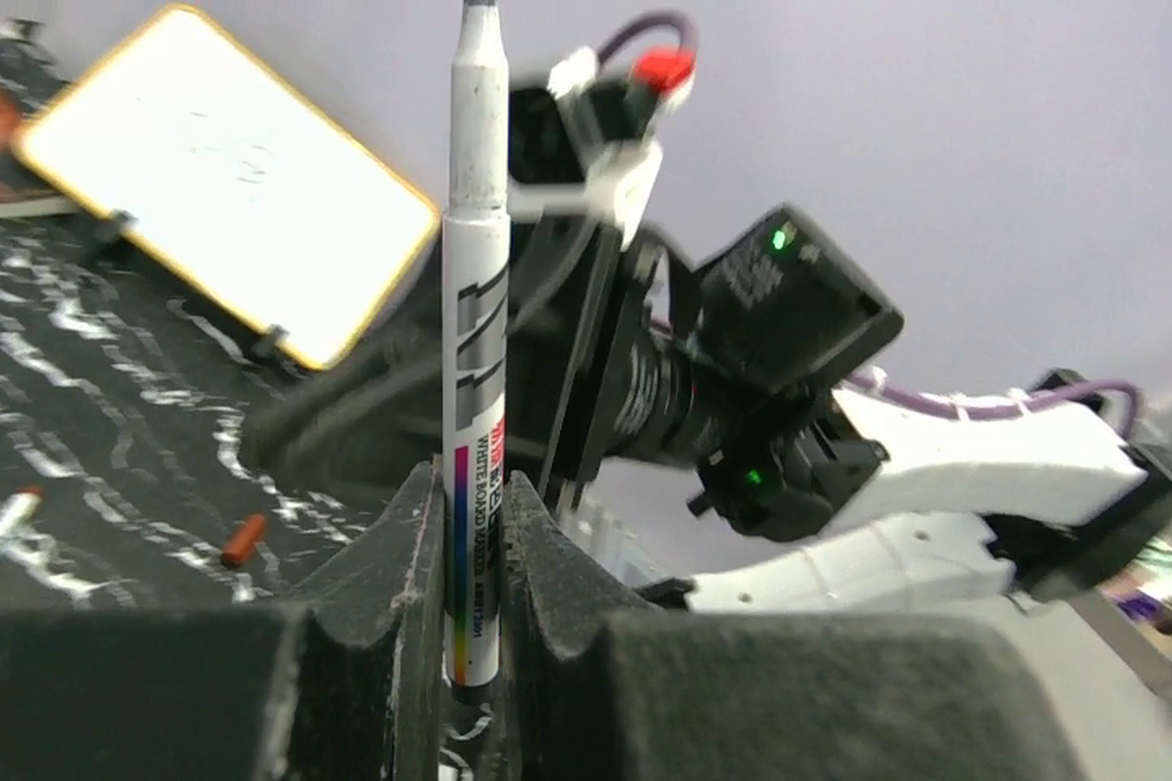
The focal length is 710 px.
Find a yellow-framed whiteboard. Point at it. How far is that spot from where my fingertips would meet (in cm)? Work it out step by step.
Where the fingertips would meet: at (472, 486), depth ≈ 14.9 cm
Yellow-framed whiteboard: at (181, 139), depth ≈ 59.0 cm
Ahead = object depth - fingertip depth = 59.0 - 14.9 = 44.1 cm
Right of the fingertips ≈ -25.2 cm
Down from the fingertips ≈ -23.6 cm
Straight-line distance = sqrt(ahead^2 + right^2 + down^2) = sqrt(44.1^2 + (-25.2)^2 + (-23.6)^2) = 56.0 cm
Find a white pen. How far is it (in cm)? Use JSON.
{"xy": [477, 163], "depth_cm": 9.6}
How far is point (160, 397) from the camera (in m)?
0.504
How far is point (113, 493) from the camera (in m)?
0.431
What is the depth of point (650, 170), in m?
0.249
